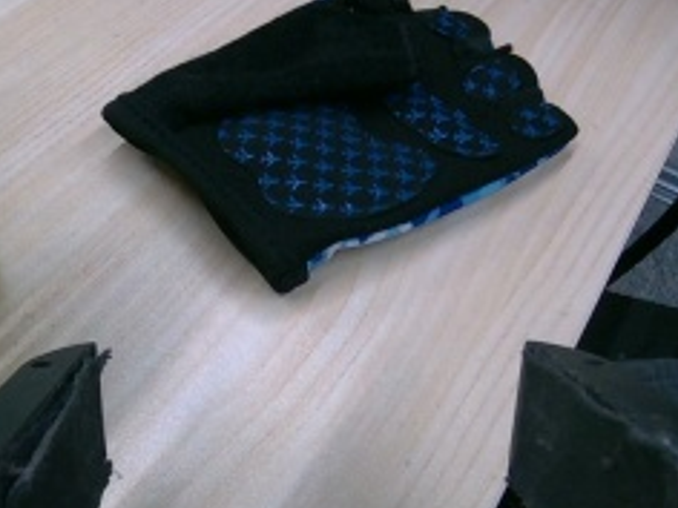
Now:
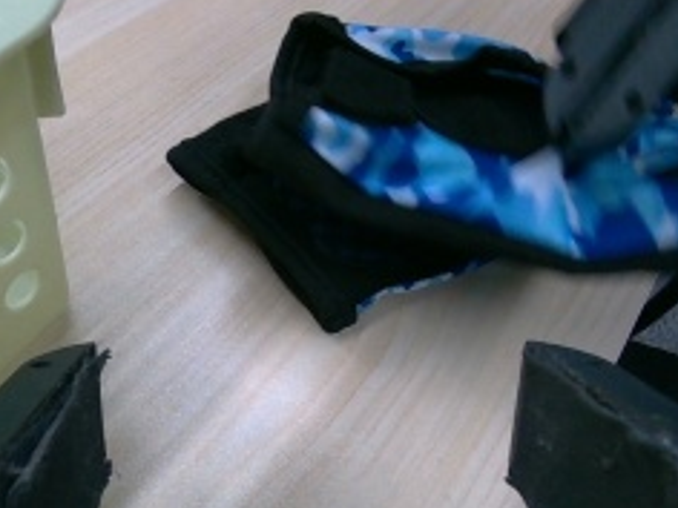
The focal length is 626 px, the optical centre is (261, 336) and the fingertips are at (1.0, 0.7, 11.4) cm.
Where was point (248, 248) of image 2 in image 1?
[193, 207]
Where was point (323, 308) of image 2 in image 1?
[273, 267]
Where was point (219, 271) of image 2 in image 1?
[162, 233]
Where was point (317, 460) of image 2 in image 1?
[268, 429]
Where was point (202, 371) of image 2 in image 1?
[144, 340]
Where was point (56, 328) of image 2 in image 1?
out of view
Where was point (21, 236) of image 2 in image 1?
out of view
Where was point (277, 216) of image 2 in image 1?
[220, 171]
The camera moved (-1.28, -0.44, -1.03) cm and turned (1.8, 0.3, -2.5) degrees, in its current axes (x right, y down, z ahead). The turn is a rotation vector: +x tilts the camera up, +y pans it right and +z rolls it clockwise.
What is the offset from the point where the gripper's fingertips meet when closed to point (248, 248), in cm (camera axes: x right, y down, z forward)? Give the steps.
In image 1: (193, 207)
Lens distortion: small
Corrected for the turn = (193, 207) rotated by (-1.8, -0.3, 2.5) degrees = (195, 224)
Parallax in x = 195 - 248 = -53 px
Pixels from centre = 195 - 261 = -66 px
Depth = (focal length × move right - pixels from centre × move ahead) / parallax = (626 × (-1.28) - (-66) × (-1.03)) / (-53) = (-801.28 - 67.98) / (-53) = -869.26 / (-53) = 16.4 cm
Right of the camera = (x - centre x) × depth / focal length = (248 - 261) × 16.4 / 626 = -0.3 cm
Down from the camera = (y - centre y) × depth / focal length = (248 - 336) × 16.4 / 626 = -2.3 cm
Offset = (right, down, depth) - fingertips = (-0.3, -2.3, 16.4) - (1.0, 0.7, 11.4) = (-1.3, -3.0, 5.0) cm
Between the fingers? no
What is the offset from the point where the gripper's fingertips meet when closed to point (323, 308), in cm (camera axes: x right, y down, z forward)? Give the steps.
In image 1: (273, 267)
Lens distortion: small
Corrected for the turn = (273, 267) rotated by (-1.8, -0.3, 2.5) degrees = (272, 287)
Parallax in x = 272 - 323 = -51 px
Pixels from centre = 272 - 261 = 11 px
Depth = (focal length × move right - pixels from centre × move ahead) / parallax = (626 × (-1.28) - 11 × (-1.03)) / (-51) = (-801.28 - (-11.33)) / (-51) = -789.95 / (-51) = 15.5 cm
Right of the camera = (x - centre x) × depth / focal length = (323 - 261) × 15.5 / 626 = 1.5 cm
Down from the camera = (y - centre y) × depth / focal length = (308 - 336) × 15.5 / 626 = -0.7 cm
Offset = (right, down, depth) - fingertips = (1.5, -0.7, 15.5) - (1.0, 0.7, 11.4) = (0.5, -1.4, 4.1) cm
Between the fingers? no
